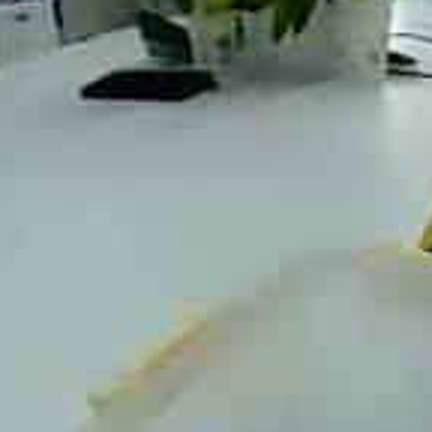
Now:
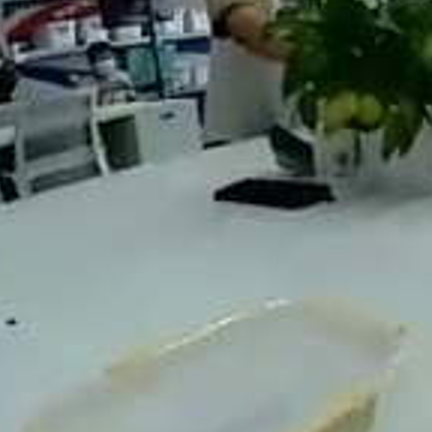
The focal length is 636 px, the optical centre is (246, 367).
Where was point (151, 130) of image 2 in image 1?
[6, 33]
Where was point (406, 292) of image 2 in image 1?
[324, 188]
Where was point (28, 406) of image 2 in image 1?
out of view
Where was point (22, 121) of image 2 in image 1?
out of view
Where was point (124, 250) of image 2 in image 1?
out of view
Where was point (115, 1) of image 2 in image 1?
out of view
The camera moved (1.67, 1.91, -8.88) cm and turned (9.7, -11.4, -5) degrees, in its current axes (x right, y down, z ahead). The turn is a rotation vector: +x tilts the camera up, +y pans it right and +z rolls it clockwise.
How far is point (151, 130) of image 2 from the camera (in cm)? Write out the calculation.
Same point in image 1: (6, 33)
Lens distortion: too large to triangulate
Depth ≈ 335.2 cm
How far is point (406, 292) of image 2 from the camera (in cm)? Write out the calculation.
Same point in image 1: (324, 188)
Lens distortion: too large to triangulate
Depth ≈ 53.2 cm
